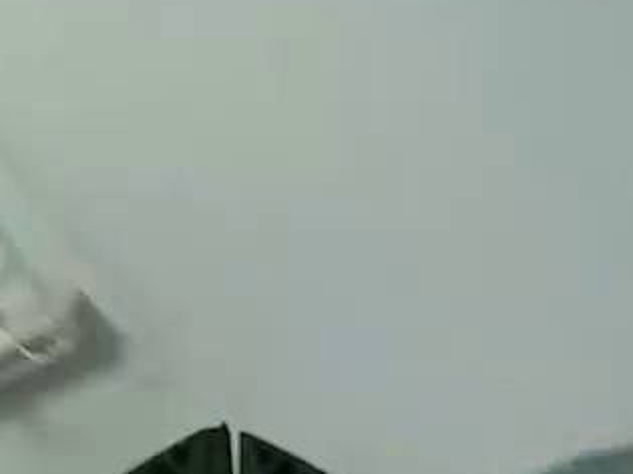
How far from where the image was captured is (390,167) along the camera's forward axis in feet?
1.84

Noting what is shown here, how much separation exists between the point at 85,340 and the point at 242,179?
176 millimetres

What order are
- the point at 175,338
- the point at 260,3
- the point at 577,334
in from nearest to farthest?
the point at 260,3
the point at 577,334
the point at 175,338

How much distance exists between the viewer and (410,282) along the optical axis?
1.911 ft

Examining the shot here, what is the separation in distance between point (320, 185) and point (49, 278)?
0.21m

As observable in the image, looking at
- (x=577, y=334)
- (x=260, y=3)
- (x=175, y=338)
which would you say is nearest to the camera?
(x=260, y=3)

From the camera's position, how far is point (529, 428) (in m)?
0.60

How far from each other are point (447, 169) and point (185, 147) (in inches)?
6.43

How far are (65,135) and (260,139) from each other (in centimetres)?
12.8

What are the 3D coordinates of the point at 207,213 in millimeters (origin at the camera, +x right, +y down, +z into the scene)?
(-71, -15, 590)

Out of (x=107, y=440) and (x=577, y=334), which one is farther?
(x=107, y=440)

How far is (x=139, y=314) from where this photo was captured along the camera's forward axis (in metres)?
0.63

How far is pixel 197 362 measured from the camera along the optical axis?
633mm

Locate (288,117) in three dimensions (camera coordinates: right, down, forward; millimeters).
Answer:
(-17, -72, 556)

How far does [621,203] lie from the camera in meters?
0.54

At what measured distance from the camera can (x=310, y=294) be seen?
0.60 meters

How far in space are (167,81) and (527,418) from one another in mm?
320

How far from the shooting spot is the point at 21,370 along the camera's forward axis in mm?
671

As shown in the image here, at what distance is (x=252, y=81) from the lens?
21.64 inches

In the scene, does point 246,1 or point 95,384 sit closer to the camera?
point 246,1

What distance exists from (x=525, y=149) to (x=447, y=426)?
0.20m

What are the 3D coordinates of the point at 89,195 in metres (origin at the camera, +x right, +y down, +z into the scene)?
(-0.150, -0.027, 0.597)

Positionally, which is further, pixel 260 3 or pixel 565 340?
pixel 565 340
